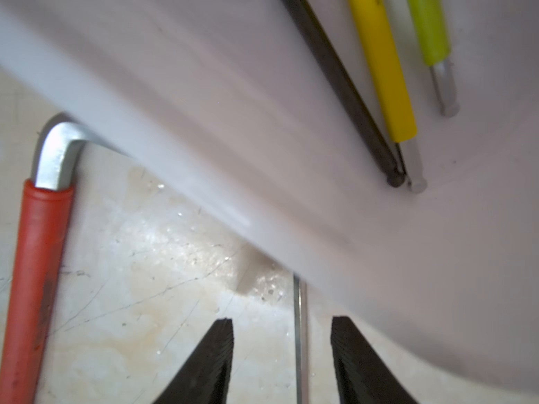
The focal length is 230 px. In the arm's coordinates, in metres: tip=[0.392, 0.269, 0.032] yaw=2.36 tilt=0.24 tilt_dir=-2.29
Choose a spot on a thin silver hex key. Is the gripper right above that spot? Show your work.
Thin silver hex key: pixel (299, 341)
Spot straight below the gripper: (279, 307)
Offset right in the image: about 0.010 m
Offset up in the image: about -0.018 m
Image right, in the arm's axes = (cos(yaw), sin(yaw)) = (cos(2.36), sin(2.36)) = (-0.710, 0.704)
Image up, in the arm's axes = (-sin(yaw), cos(yaw)) = (-0.704, -0.710)
Move = offset right * image right + offset up * image up = 0.010 * (-0.710, 0.704) + (-0.018) * (-0.704, -0.710) = (0.006, 0.020) m
Goal = tip + move = (0.392, 0.269) + (0.006, 0.020) = (0.398, 0.289) m
Distance to move = sqrt(0.006^2 + 0.020^2) = 0.021 m
Lined up (within 0.02 m)? 0.021 >= 0.02, so no
